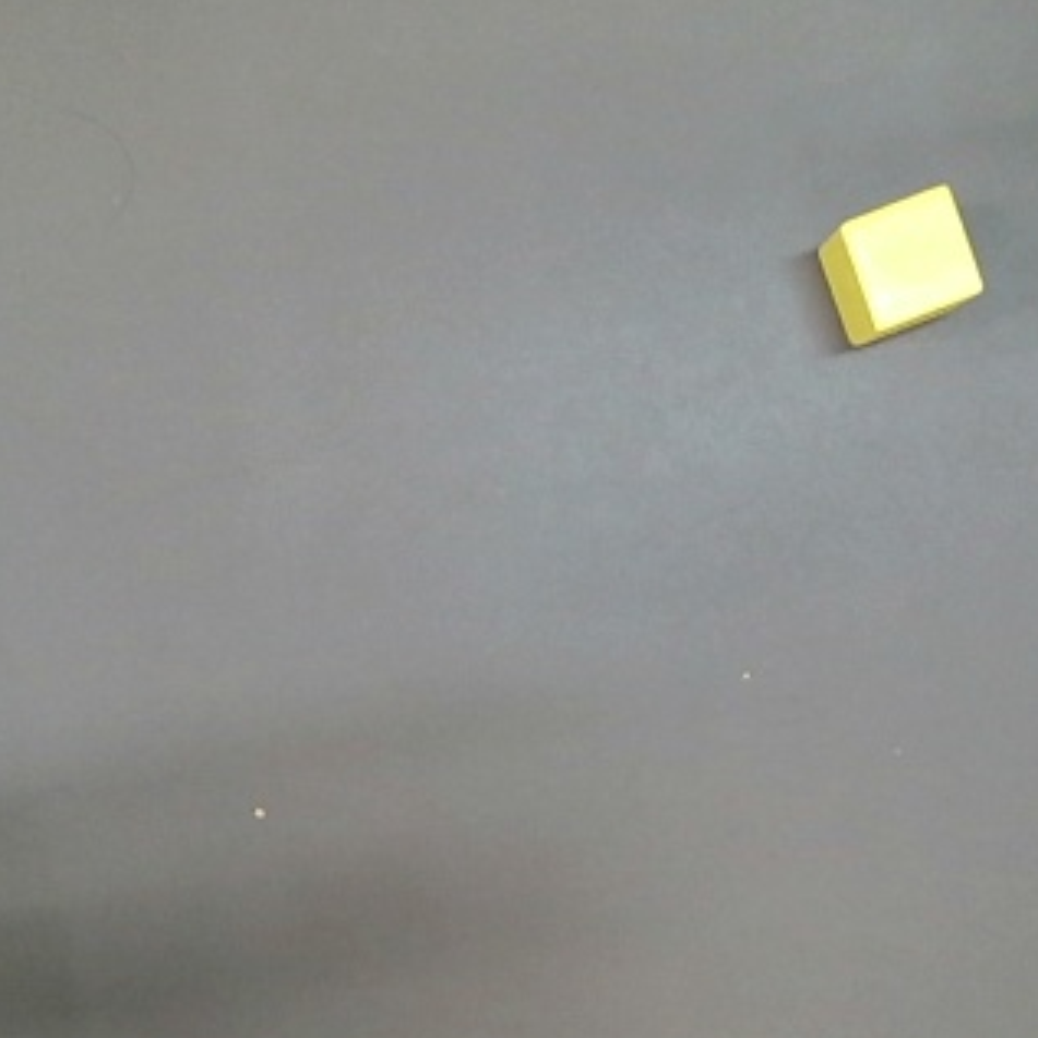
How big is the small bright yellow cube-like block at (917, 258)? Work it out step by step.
Actual span ≈ 6.0 cm
Opposite edges: (833, 291), (967, 239)
Span in pixels = √((967 − 833)² + (291 − 239)²) = 144 px
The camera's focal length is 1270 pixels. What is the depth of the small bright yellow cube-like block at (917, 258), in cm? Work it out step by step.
Depth = focal length × actual span / span in pixels = 1270 × 6.0 / 144 = 52.9 cm
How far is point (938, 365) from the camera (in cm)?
59.2
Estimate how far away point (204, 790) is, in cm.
62.3
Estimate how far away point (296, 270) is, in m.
0.59
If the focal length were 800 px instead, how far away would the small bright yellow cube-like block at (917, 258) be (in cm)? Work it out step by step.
Depth = focal length × actual span / span in pixels = 800 × 6.0 / 144 = 33.3 cm
